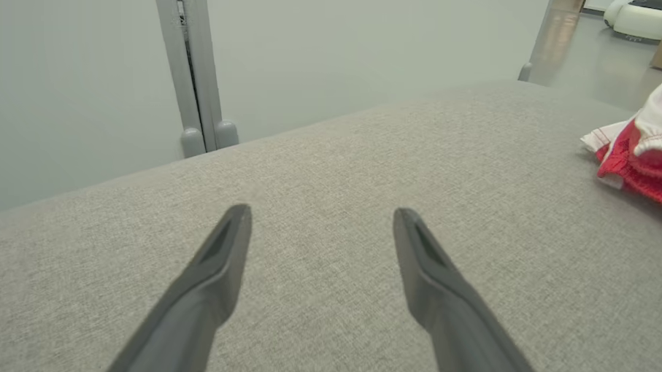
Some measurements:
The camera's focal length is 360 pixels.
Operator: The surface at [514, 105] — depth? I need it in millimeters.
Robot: It's 450mm away.
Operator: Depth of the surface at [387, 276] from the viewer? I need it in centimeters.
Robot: 20cm.
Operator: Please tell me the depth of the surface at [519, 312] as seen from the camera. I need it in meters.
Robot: I'd say 0.19m.
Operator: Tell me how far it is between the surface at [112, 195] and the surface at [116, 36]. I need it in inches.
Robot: Roughly 14in.
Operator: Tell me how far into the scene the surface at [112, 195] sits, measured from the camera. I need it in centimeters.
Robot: Depth: 26cm.
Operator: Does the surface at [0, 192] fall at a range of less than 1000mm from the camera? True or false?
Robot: True
